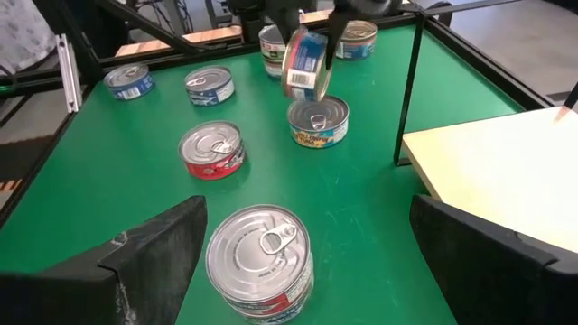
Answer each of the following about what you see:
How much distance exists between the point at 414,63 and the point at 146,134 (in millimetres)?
413

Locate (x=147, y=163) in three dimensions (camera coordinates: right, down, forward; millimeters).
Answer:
(-202, 5, 431)

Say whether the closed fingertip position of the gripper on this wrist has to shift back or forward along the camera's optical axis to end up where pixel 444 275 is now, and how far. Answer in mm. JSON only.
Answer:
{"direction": "back", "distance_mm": 21}

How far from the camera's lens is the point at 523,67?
190.2 centimetres

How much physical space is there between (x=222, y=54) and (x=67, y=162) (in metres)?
0.374

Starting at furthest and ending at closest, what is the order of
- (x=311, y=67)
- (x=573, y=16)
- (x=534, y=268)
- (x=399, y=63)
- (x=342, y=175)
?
(x=573, y=16)
(x=399, y=63)
(x=342, y=175)
(x=311, y=67)
(x=534, y=268)

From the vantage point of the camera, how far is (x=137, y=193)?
390 mm

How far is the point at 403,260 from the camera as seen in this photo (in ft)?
0.915

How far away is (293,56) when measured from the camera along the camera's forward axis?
33.7 cm

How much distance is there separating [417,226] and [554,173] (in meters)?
0.261

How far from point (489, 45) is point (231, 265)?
2.669m

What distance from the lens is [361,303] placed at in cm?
25.7

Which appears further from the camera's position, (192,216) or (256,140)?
(256,140)

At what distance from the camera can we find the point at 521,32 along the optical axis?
222.1cm

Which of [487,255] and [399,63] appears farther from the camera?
[399,63]

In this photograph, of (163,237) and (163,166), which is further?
(163,166)

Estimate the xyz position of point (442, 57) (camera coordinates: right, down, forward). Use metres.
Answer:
(0.289, -0.188, 0.529)

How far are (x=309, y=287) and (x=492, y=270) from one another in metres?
0.197

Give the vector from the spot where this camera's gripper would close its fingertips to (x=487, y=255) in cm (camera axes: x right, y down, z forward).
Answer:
(4.0, 0.5, -3.7)

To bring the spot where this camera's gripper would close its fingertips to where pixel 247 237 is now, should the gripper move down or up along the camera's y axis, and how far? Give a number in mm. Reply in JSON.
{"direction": "down", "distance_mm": 47}

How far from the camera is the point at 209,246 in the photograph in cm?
24.7

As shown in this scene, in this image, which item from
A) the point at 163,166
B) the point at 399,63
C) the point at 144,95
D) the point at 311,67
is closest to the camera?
the point at 311,67

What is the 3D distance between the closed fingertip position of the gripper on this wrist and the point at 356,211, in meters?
0.229

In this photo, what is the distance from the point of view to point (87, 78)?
0.638 metres

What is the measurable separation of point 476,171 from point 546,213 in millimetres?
62

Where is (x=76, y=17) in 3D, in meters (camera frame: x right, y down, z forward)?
(-0.436, -0.299, 0.606)

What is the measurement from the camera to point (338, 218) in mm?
322
